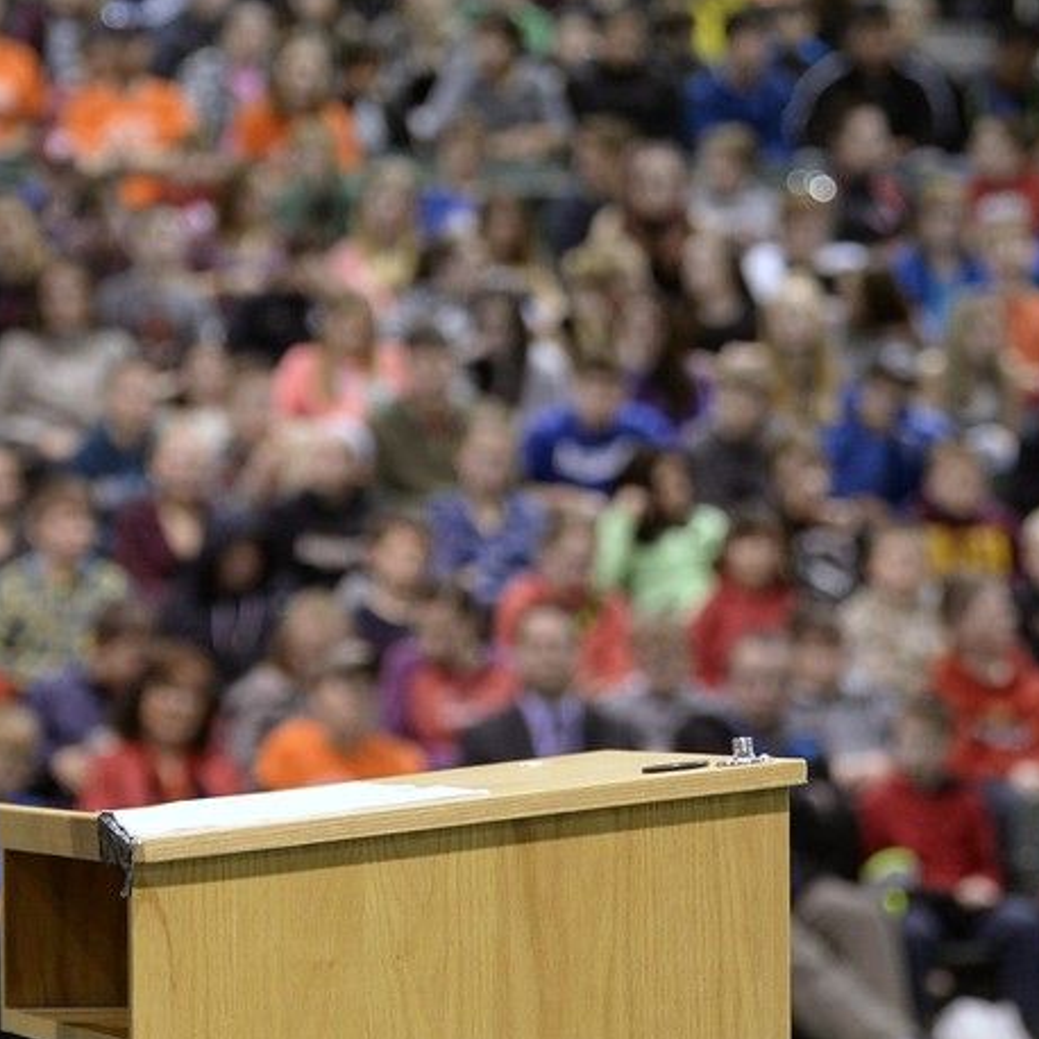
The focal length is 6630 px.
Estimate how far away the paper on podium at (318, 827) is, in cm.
492.6
